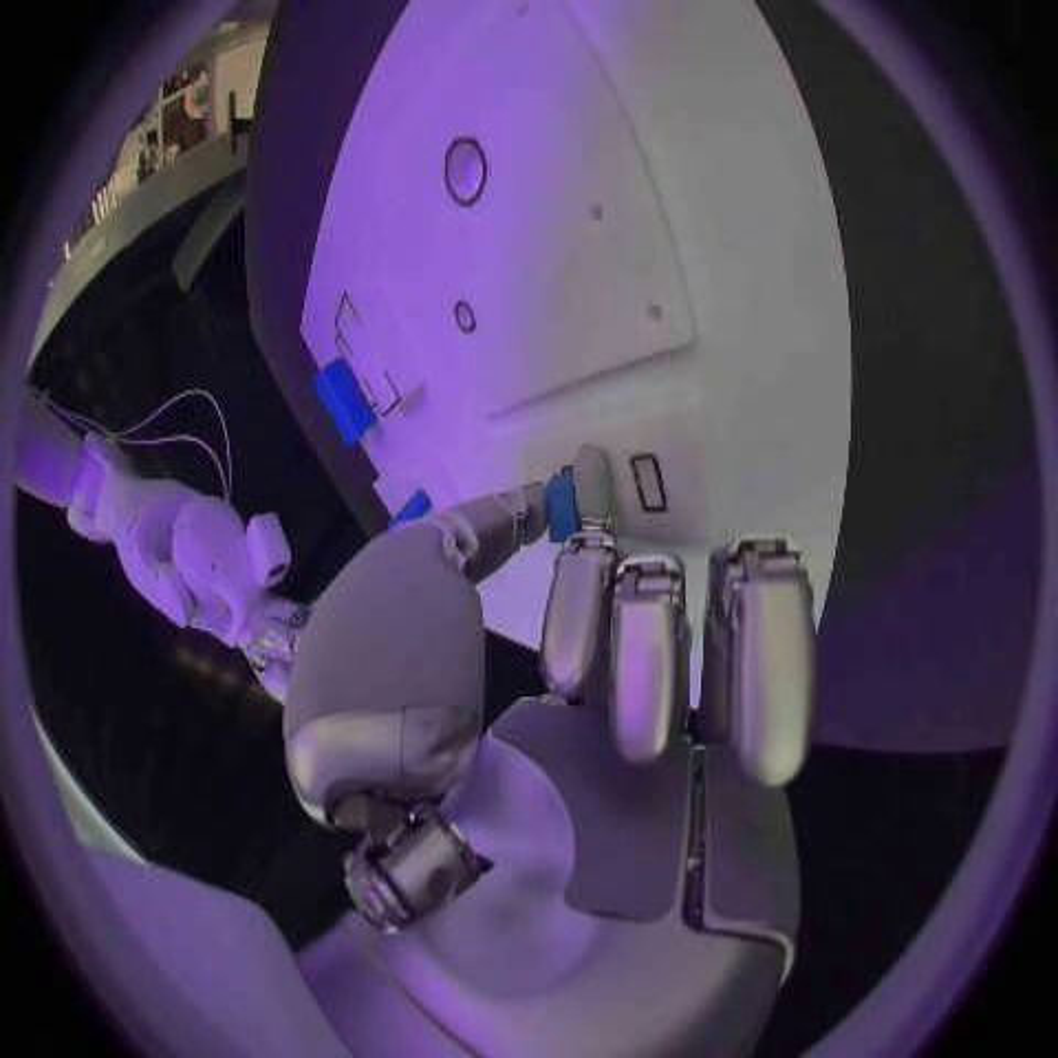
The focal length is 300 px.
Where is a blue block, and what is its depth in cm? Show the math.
Position in the image: (340, 391)
Endpoints: (326, 367), (363, 433)
Size in pixels = sqrt((363 - 326)^2 + (433 - 367)^2) = 76 px
Actual size: about 6.0 cm
Distance from the camera = focal length * actual size / size in pixels = 300 * 6.0 / 76 = 23.7 cm
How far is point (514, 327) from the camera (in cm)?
11.4
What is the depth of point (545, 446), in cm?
14.8
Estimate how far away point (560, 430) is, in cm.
13.7
